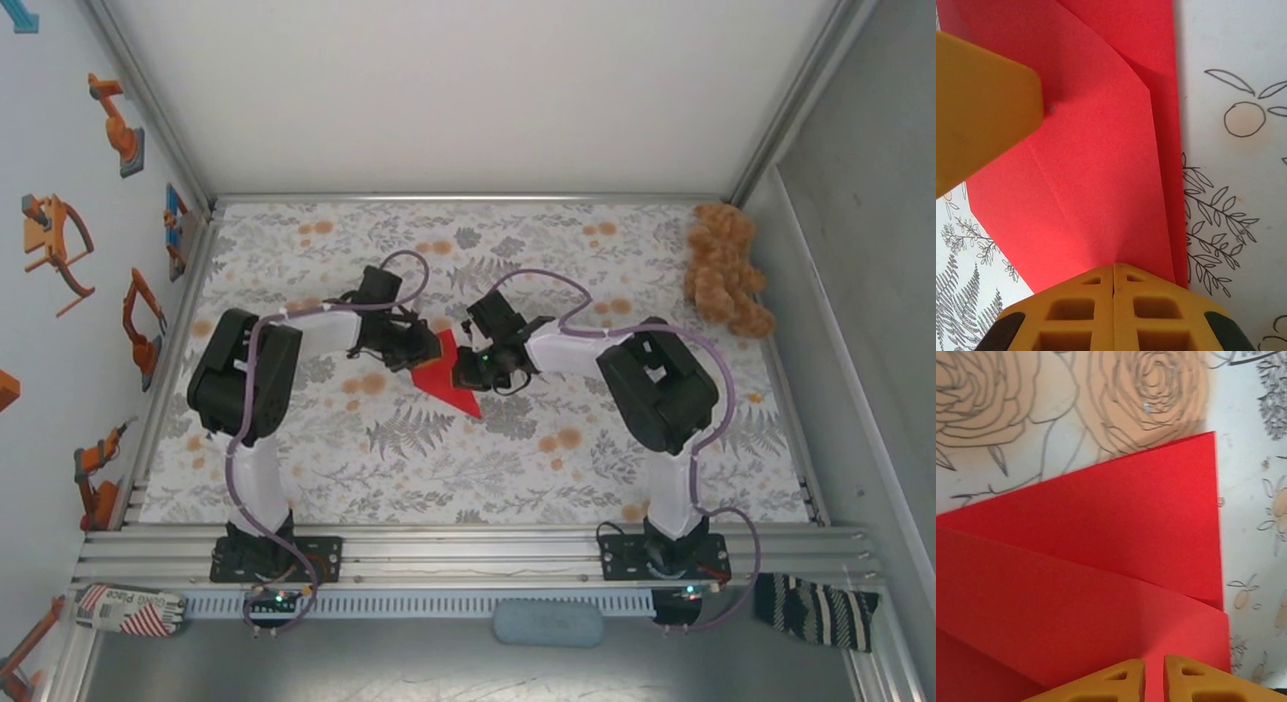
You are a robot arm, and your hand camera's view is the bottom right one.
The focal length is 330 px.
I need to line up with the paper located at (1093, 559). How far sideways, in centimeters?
1.5 cm left
